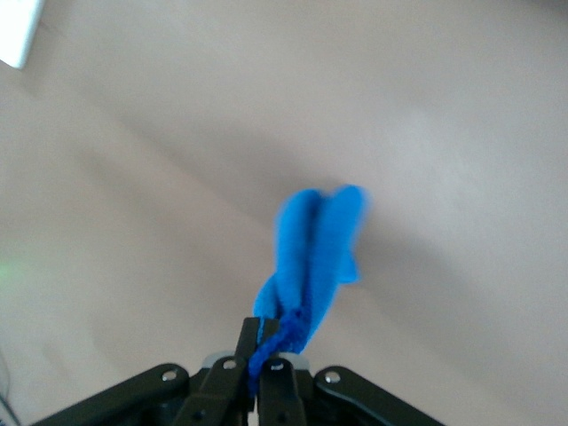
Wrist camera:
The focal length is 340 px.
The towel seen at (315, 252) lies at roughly 248 mm from the camera.
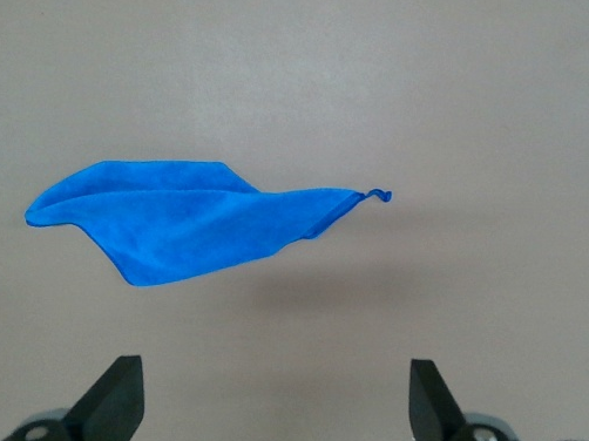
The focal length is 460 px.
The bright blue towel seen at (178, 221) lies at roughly 552 mm from the camera.
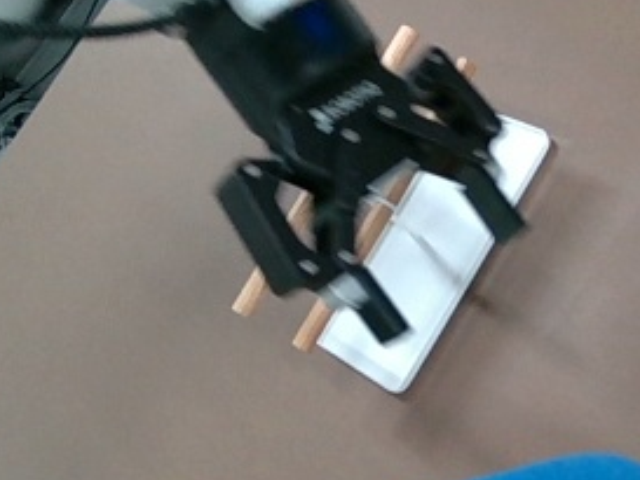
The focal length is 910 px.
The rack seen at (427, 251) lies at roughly 747 mm from the camera.
